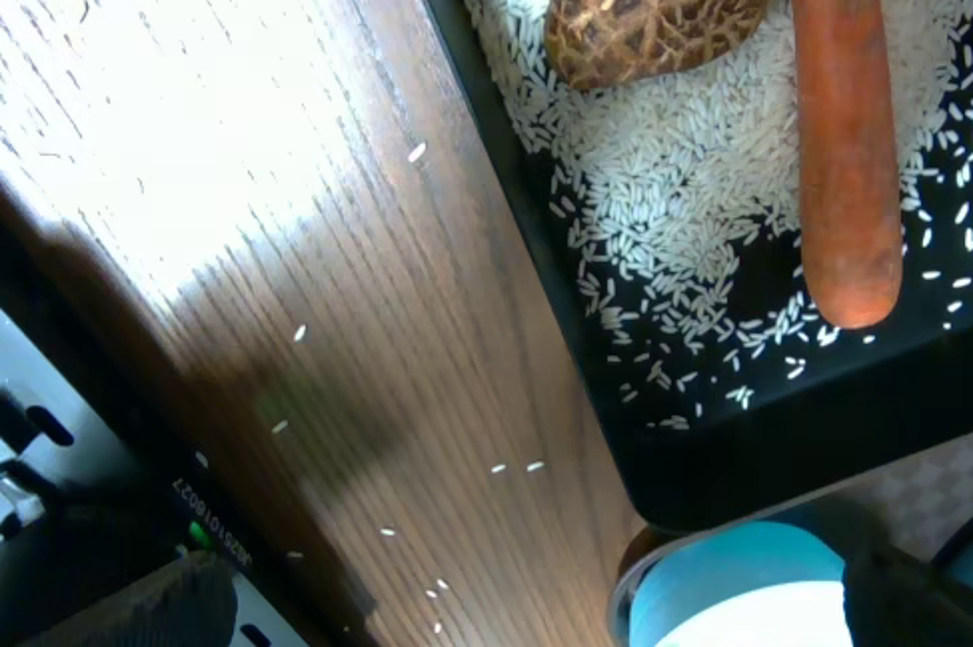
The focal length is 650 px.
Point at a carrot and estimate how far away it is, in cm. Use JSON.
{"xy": [852, 260], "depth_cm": 19.2}
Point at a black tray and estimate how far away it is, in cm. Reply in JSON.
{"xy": [836, 422], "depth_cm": 24.1}
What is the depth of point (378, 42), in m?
0.175
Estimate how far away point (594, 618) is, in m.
0.311
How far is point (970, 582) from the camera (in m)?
0.290
